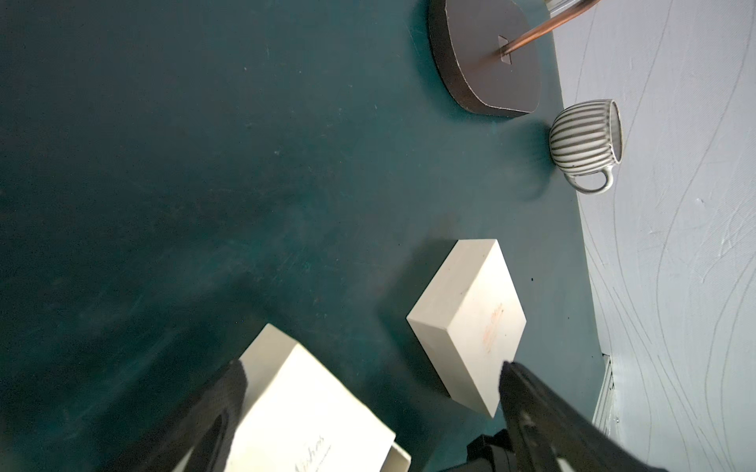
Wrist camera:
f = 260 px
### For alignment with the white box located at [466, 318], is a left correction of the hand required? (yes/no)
no

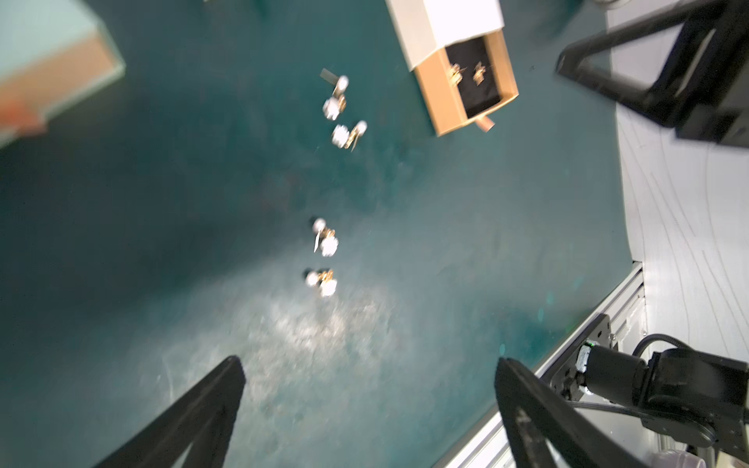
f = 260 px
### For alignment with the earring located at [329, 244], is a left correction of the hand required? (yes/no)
yes

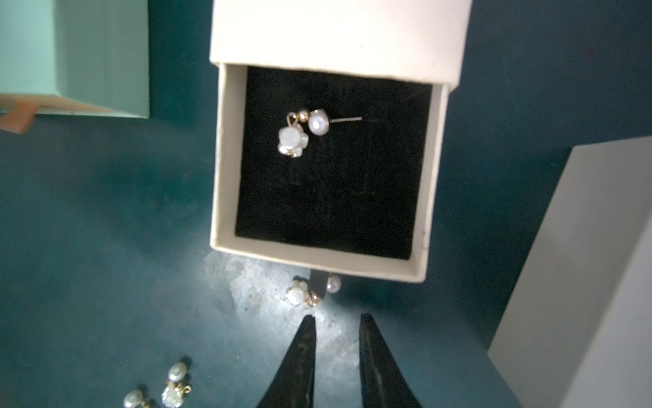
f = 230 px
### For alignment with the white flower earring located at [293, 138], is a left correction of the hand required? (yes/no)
yes

